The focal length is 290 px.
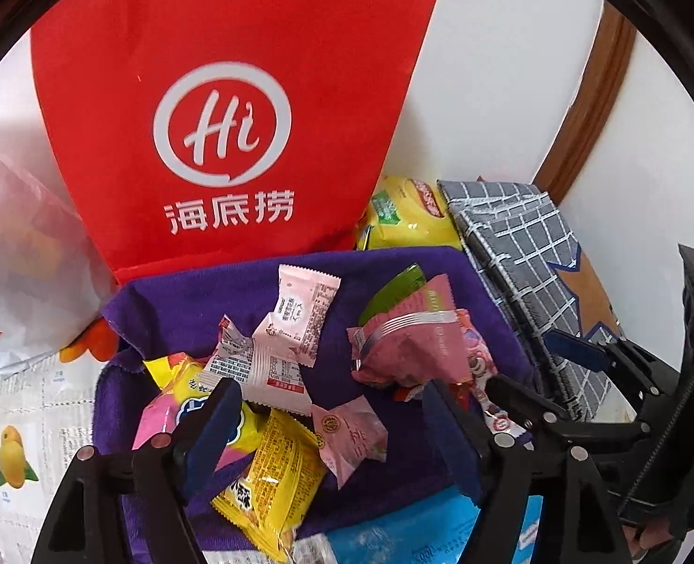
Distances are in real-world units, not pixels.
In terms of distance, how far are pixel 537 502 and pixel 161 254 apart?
1.107ft

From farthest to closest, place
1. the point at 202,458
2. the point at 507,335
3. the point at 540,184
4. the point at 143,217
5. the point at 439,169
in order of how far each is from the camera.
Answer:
the point at 540,184 → the point at 439,169 → the point at 507,335 → the point at 143,217 → the point at 202,458

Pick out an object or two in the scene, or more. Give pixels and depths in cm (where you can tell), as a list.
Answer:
- yellow packet (277,473): 12.4 cm
- white plastic bag (10,262)
- puffed pink pack (408,351): 18.0 cm
- light-blue pack (384,543): 10.3 cm
- purple cloth (384,272): 27.6 cm
- red paper bag (225,122): 13.8 cm

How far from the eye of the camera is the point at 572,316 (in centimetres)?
30.2

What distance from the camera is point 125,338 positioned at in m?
0.17

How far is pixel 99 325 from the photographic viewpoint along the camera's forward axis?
0.20m

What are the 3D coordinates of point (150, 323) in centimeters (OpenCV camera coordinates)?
(-16.2, 3.1, 19.7)

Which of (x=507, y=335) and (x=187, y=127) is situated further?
(x=507, y=335)

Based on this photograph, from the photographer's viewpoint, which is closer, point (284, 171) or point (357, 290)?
point (284, 171)

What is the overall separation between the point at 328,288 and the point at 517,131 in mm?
417

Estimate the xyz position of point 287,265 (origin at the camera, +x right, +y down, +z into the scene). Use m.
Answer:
(-0.050, -0.015, 0.240)

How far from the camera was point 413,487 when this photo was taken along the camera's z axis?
6.06 inches

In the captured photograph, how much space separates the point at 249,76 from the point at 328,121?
57mm

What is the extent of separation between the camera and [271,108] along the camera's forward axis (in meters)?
0.14

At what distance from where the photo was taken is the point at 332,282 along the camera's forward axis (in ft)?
0.81

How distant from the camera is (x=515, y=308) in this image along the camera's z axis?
260 millimetres

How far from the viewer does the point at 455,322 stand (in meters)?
0.18

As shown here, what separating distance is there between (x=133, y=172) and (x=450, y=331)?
0.23 meters
